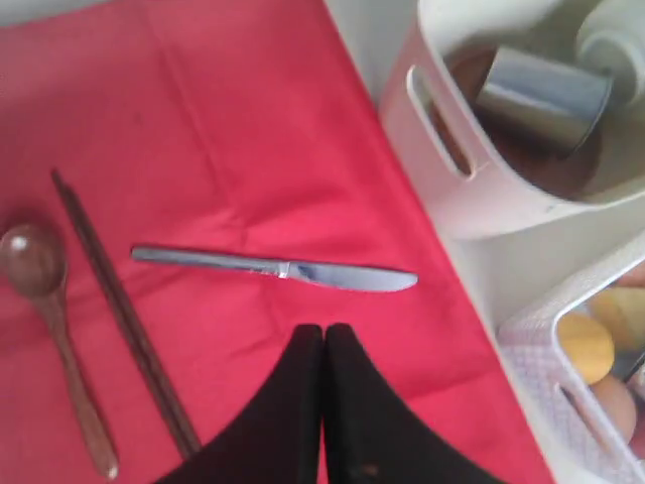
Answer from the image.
vertical offset, wrist-cam image, gripper line to the egg at (610, 390)
(Unit: centimeters)

Down: 15.5 cm

How far would my fingertips travel in a straight line to get to the spoon? (Unit: centimeters)

29.3 cm

How far is the egg at (610, 390) beyond where the jaws currently end, along the gripper axis? (Unit: centimeters)

18.0 cm

In the left-right direction, how far is the egg at (610, 390) from the fingers? (Unit: centimeters)

Right: 20.0 cm

